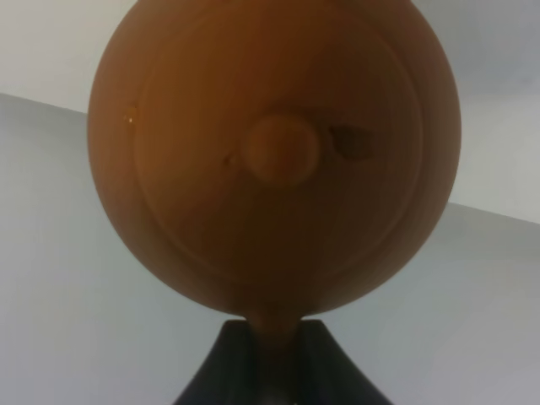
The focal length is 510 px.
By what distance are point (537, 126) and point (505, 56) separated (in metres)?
0.040

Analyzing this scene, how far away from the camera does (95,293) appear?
1.092ft

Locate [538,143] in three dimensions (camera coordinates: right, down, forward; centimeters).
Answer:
(12.2, -2.6, 23.6)

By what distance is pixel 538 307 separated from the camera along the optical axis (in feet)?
1.006

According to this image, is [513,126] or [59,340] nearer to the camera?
[513,126]

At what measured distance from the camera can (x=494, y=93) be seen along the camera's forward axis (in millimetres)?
222

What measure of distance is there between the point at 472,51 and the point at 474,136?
0.160 ft

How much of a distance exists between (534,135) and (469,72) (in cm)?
4.5

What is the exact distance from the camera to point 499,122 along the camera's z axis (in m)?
0.234

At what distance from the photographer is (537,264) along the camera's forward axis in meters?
0.298

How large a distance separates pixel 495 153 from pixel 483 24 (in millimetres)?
74

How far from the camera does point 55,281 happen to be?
33.3 cm

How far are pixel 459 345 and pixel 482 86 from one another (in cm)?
16.8

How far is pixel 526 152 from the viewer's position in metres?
0.242

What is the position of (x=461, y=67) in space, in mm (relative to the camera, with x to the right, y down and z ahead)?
(80, -56, 217)

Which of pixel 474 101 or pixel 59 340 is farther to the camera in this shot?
pixel 59 340

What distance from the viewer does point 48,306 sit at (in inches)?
13.24

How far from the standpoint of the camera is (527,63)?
204 millimetres

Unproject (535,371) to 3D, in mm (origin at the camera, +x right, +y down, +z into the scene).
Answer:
(160, 103, 312)

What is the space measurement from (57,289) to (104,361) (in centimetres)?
5.5
